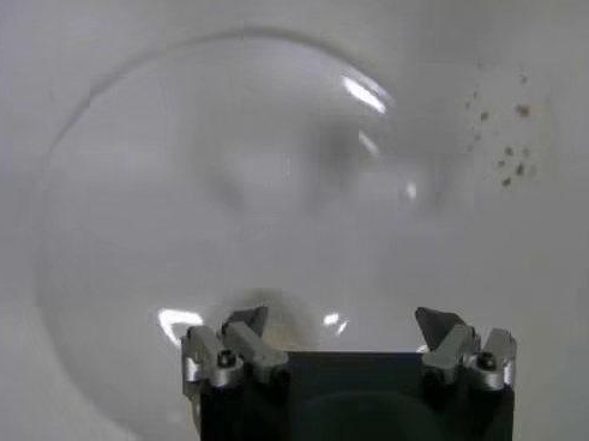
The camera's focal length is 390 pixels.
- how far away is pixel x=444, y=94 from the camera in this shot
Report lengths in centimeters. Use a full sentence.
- Pixel x=444, y=94 appears at a camera distance of 34.0 cm.
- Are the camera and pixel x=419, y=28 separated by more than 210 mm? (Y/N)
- Y
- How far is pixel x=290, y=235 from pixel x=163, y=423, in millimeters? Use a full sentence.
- The 3D distance between pixel x=290, y=235 and pixel x=163, y=423 comes to 175 mm.
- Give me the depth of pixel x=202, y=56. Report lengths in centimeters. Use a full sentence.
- Pixel x=202, y=56 sits 31.0 cm from the camera.
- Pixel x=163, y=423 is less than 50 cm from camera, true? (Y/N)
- Y
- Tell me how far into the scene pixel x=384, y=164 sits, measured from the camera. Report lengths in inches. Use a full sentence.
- The camera is separated from pixel x=384, y=164 by 12.9 in.
